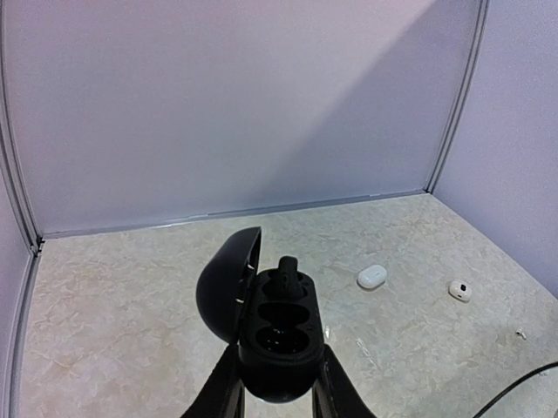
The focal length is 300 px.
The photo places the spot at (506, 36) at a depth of 613 mm.
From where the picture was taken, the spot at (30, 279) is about 396 mm away.
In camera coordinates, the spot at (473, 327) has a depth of 445 mm.
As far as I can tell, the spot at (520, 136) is 651 mm from the camera.
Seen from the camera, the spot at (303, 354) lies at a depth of 70 mm.
